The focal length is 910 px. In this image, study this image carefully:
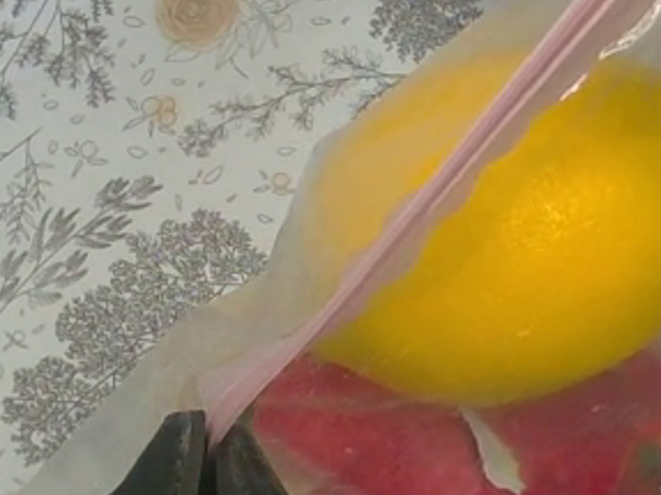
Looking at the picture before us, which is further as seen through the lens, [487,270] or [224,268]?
[224,268]

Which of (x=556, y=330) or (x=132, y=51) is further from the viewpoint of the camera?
(x=132, y=51)

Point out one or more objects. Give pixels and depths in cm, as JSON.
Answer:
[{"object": "pink zip strip", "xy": [466, 150], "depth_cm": 13.1}]

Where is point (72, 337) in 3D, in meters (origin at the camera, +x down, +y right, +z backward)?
(0.043, -0.125, -0.425)

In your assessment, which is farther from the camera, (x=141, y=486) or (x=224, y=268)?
(x=224, y=268)

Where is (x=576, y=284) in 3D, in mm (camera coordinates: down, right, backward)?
(7, 41, -157)

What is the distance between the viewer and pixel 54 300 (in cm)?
42.7

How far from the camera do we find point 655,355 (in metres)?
0.19

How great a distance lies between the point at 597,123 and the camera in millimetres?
155

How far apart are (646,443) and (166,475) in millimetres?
131

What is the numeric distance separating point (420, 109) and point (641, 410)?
0.09 meters

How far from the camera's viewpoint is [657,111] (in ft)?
0.51

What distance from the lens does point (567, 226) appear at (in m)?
0.16

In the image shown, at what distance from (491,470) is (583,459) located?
21 millimetres

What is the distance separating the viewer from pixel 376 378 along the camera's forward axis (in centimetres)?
17.5

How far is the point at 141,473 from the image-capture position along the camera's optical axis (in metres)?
0.11

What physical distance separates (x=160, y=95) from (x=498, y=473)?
296 millimetres

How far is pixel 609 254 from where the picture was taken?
0.16m
